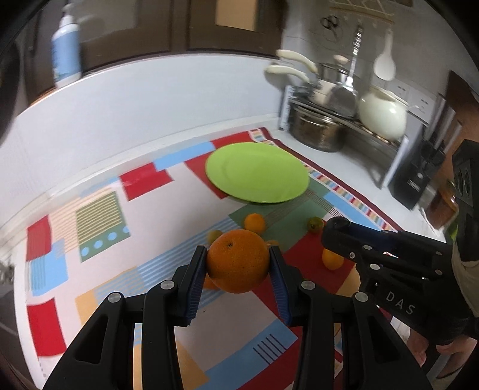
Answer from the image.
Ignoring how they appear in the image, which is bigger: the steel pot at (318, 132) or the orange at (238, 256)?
the steel pot
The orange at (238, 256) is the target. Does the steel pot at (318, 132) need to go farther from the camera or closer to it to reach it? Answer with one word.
closer
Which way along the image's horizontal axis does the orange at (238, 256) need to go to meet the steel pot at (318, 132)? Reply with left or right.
right
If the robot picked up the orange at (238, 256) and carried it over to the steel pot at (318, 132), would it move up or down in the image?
up
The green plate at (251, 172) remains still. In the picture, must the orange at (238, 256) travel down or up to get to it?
up
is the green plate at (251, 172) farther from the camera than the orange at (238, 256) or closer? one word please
farther
